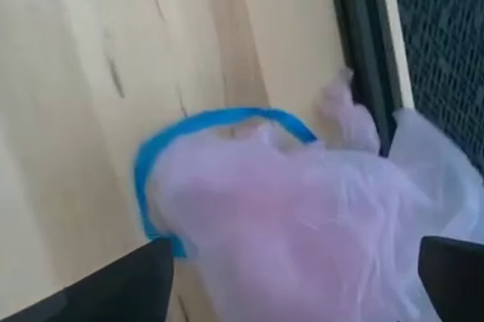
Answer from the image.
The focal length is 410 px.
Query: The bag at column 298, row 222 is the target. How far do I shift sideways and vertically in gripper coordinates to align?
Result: It's 0.9 cm right and 2.7 cm down in the gripper's frame.
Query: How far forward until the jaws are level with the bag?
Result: 7.3 cm forward.
